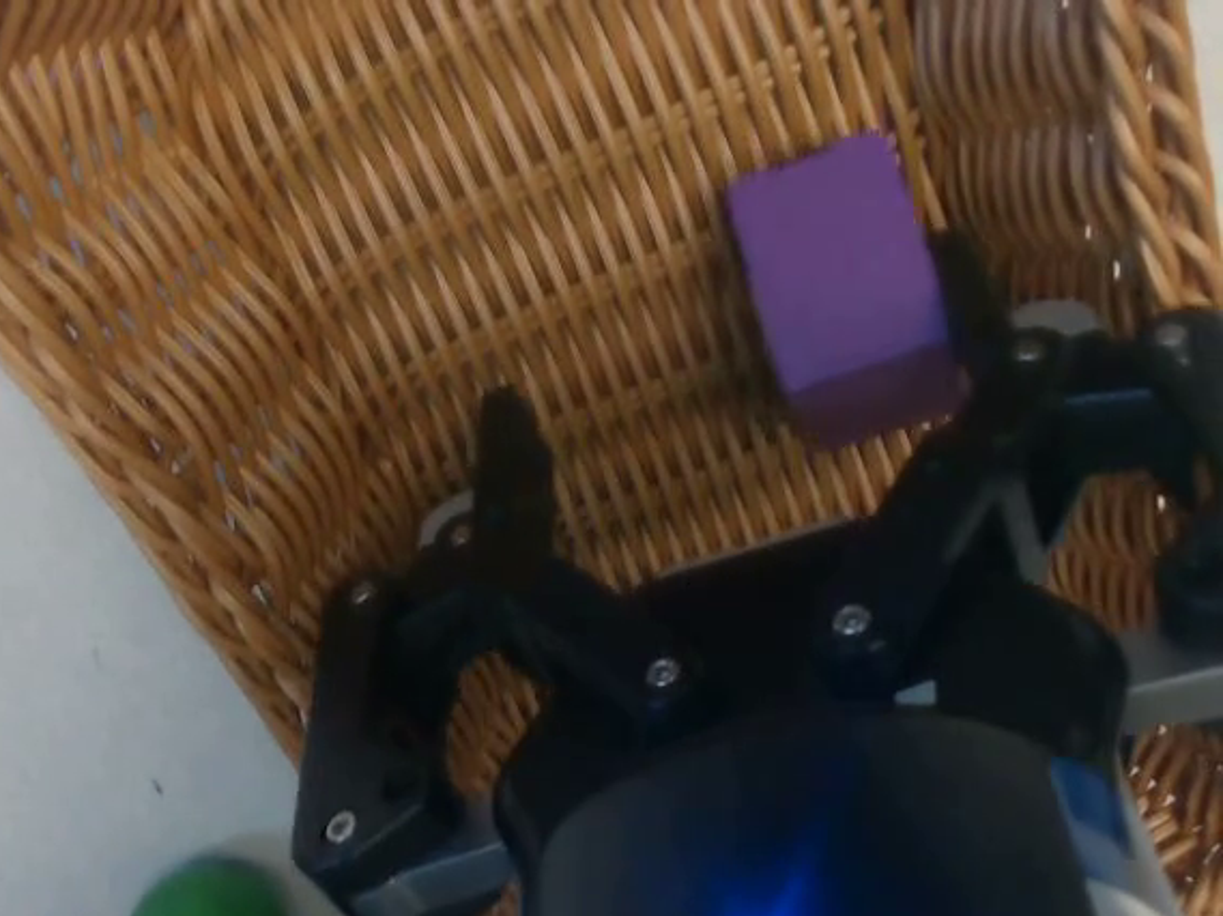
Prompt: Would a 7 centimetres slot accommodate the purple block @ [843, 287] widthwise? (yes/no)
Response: yes

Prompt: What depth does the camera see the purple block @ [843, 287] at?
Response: 0.231 metres

